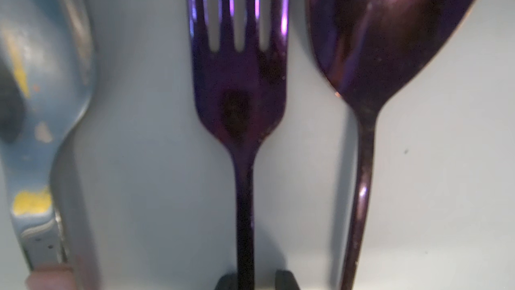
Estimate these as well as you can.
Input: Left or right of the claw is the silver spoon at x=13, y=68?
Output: left
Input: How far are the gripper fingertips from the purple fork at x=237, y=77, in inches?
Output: 2.5
